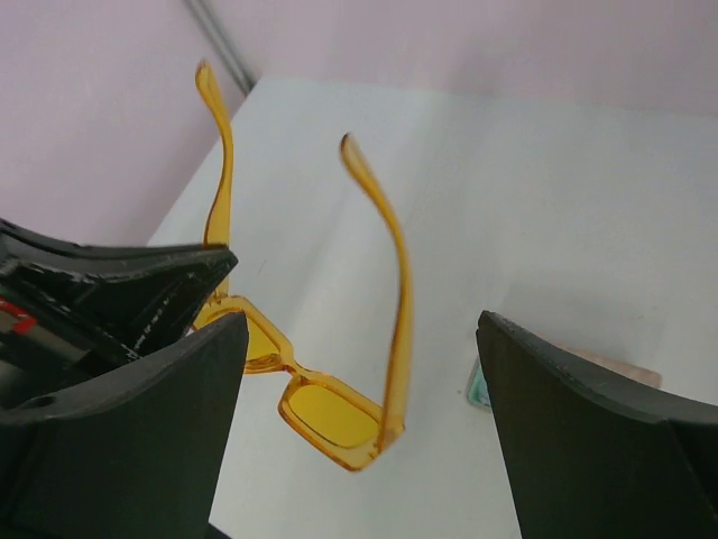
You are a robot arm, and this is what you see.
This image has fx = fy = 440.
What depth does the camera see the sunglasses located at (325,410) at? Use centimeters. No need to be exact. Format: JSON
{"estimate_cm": 23}
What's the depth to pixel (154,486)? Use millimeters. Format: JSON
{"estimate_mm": 85}
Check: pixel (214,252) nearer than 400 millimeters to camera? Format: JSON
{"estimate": true}
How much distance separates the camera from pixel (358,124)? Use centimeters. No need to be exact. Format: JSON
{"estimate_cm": 74}
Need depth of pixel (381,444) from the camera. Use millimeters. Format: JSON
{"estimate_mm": 216}
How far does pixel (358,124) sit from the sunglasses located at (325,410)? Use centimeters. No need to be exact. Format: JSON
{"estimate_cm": 60}
